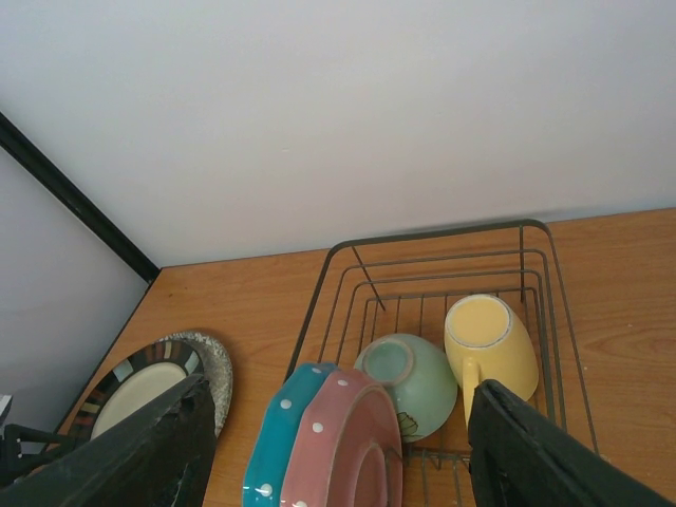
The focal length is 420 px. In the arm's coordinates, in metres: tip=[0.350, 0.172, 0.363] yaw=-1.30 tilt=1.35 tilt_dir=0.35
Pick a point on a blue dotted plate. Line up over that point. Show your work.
Blue dotted plate: at (268, 462)
Going straight down, the gripper lands: below the image
Gap right in the image ≈ -0.114 m
Gap up in the image ≈ 0.060 m
Image right, in the arm's axes = (cos(yaw), sin(yaw)) = (cos(-1.30), sin(-1.30)) = (0.267, -0.964)
Image up, in the arm's axes = (-sin(yaw), cos(yaw)) = (0.964, 0.267)
Move = gap right * image right + gap up * image up = -0.114 * (0.267, -0.964) + 0.060 * (0.964, 0.267) = (0.027, 0.126) m
Goal = tip + move = (0.350, 0.172) + (0.027, 0.126) = (0.377, 0.298) m
Distance to move = sqrt(0.027^2 + 0.126^2) = 0.129 m
Lined up already (within 0.02 m)? 0.129 >= 0.02, so no
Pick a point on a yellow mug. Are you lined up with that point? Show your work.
Yellow mug: at (487, 340)
Going straight down, the gripper lands: below the image
Gap right in the image ≈ 0.042 m
Gap up in the image ≈ 0.160 m
Image right, in the arm's axes = (cos(yaw), sin(yaw)) = (cos(-1.30), sin(-1.30)) = (0.267, -0.964)
Image up, in the arm's axes = (-sin(yaw), cos(yaw)) = (0.964, 0.267)
Move = gap right * image right + gap up * image up = 0.042 * (0.267, -0.964) + 0.160 * (0.964, 0.267) = (0.165, 0.002) m
Goal = tip + move = (0.350, 0.172) + (0.165, 0.002) = (0.515, 0.174) m
Distance to move = sqrt(0.165^2 + 0.002^2) = 0.165 m
Lined up (within 0.02 m)? 0.165 >= 0.02, so no
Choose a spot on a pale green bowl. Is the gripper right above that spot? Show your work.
Pale green bowl: at (412, 369)
Going straight down, the gripper lands: below the image
Gap right in the image ≈ -0.033 m
Gap up in the image ≈ 0.180 m
Image right, in the arm's axes = (cos(yaw), sin(yaw)) = (cos(-1.30), sin(-1.30)) = (0.267, -0.964)
Image up, in the arm's axes = (-sin(yaw), cos(yaw)) = (0.964, 0.267)
Move = gap right * image right + gap up * image up = -0.033 * (0.267, -0.964) + 0.180 * (0.964, 0.267) = (0.165, 0.080) m
Goal = tip + move = (0.350, 0.172) + (0.165, 0.080) = (0.515, 0.252) m
Distance to move = sqrt(0.165^2 + 0.080^2) = 0.183 m
Lined up (within 0.02 m)? 0.183 >= 0.02, so no
